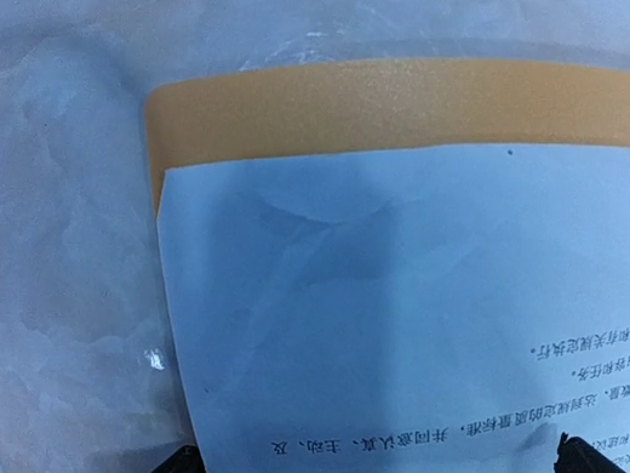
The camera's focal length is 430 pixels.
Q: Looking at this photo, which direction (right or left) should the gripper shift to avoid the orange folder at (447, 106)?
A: left
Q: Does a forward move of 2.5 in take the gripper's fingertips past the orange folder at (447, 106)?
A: yep
